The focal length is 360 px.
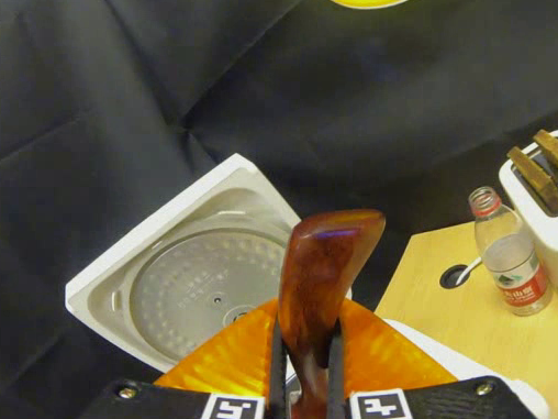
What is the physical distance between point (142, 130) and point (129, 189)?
174mm

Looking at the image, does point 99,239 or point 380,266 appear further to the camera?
point 380,266

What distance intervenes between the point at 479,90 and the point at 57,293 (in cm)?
88.9

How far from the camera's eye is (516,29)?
0.359m

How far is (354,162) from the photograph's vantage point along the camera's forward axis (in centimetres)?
66.5

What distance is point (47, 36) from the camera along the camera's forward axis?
69.3cm

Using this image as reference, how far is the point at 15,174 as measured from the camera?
2.018ft

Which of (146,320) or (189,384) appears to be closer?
(189,384)

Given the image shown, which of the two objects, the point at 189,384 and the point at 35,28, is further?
the point at 35,28

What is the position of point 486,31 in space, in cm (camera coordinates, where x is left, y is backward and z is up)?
(-30.2, -38.8, 28.0)

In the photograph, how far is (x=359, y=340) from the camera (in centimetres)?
12.2

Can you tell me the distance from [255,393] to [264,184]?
249 mm

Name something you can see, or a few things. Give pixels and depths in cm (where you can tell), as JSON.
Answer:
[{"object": "small water bottle", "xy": [514, 264]}, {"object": "spoon", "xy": [322, 276], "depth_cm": 10.3}]

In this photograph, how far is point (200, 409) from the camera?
76 mm

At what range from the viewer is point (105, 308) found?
31.2 centimetres

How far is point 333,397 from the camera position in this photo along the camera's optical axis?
0.090 m

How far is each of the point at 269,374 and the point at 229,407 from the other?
24 mm

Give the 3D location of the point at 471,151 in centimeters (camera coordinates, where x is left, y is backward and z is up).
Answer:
(-32.5, -53.0, 10.0)
